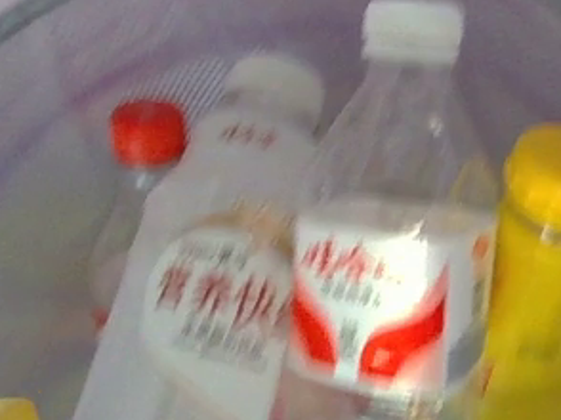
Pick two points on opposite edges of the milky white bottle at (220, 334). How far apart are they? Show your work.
True size ≈ 5.9 cm
Opposite edges: (111, 314), (282, 346)
Size in pixels = √((282 − 111)² + (346 − 314)²) = 174 px
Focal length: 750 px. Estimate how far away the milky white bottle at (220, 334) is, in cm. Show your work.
Depth = focal length × true size ÷ size in pixels = 750 × 5.9 ÷ 174 = 25.4 cm
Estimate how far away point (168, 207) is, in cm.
26.5
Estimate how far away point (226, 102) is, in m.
0.283
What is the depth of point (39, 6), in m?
0.248
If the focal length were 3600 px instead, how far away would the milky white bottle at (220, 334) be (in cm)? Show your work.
Depth = focal length × true size ÷ size in pixels = 3600 × 5.9 ÷ 174 = 122.1 cm
